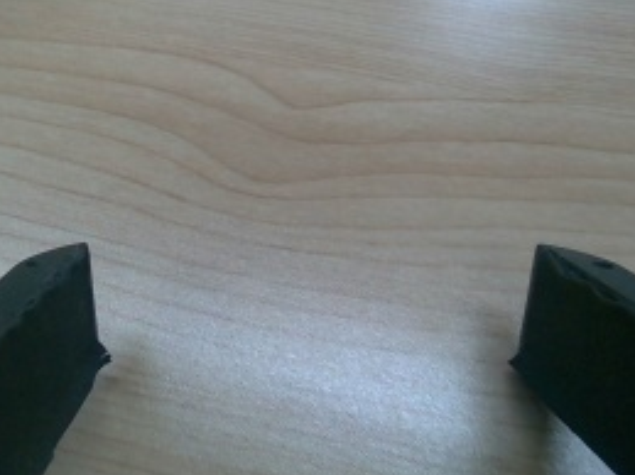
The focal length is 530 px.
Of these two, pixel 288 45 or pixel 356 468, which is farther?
pixel 288 45

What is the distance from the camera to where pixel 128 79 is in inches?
5.66

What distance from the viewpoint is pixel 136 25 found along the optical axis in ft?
0.510

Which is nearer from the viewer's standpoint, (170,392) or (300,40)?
(170,392)

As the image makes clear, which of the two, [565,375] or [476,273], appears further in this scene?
[476,273]

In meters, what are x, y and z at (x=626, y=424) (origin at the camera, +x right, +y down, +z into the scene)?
(0.040, 0.025, 0.074)

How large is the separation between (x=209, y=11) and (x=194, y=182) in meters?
0.065

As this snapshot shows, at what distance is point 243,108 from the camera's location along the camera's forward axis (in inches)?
5.47

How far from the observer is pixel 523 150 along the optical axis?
132 mm

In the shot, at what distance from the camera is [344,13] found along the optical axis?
0.158 metres

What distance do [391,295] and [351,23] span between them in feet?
0.284

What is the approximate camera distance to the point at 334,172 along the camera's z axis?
128 mm

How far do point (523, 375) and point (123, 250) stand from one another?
0.085 metres

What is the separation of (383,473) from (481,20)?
0.412 feet

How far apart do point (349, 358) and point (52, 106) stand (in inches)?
4.08

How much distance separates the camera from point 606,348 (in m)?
0.077

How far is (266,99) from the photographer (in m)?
0.141

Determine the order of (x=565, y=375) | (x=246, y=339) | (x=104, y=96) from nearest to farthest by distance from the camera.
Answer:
1. (x=565, y=375)
2. (x=246, y=339)
3. (x=104, y=96)

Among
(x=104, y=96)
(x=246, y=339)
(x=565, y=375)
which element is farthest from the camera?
(x=104, y=96)

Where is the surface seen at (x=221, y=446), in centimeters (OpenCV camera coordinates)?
(-1.7, 3.8, 9.5)

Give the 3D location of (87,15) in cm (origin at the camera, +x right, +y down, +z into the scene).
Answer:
(-7.1, -6.9, 15.8)

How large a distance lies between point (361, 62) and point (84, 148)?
7.7 cm

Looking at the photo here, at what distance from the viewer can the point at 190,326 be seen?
0.106 metres
